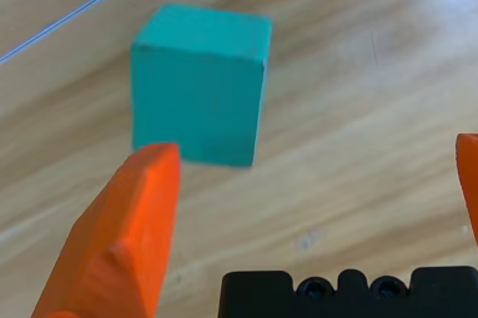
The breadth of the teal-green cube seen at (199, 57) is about 3.9 cm.
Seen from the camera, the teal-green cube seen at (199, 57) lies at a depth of 14.3 cm.
